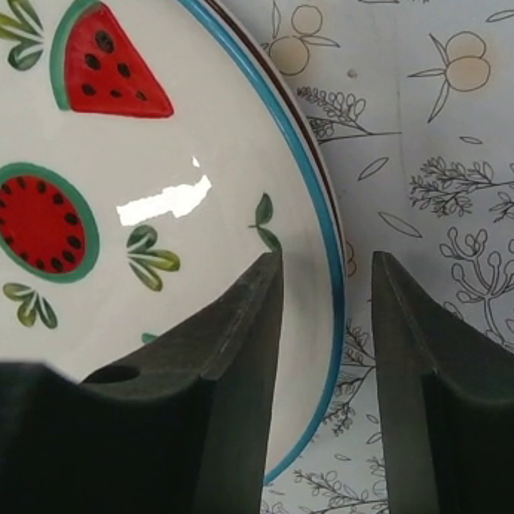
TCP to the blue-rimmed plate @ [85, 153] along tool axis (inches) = 1.4
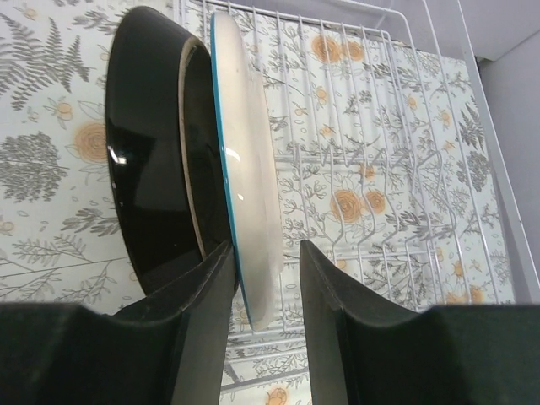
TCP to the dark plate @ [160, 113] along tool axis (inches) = 1.4
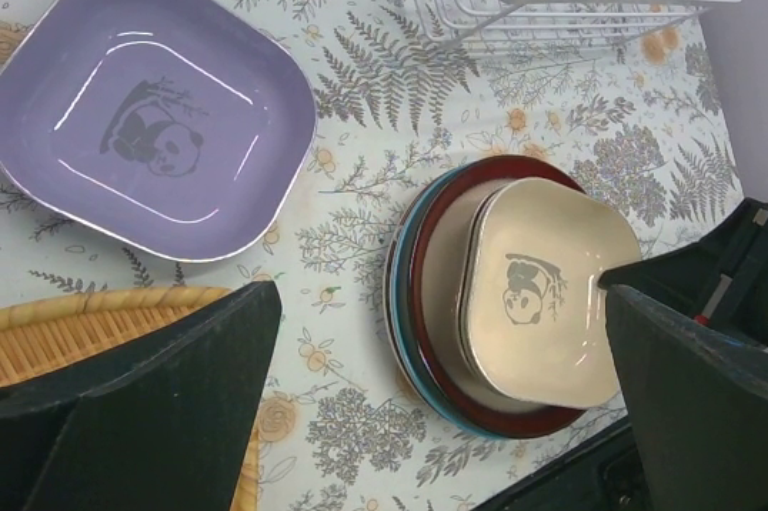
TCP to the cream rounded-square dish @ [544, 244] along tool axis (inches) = 6.8
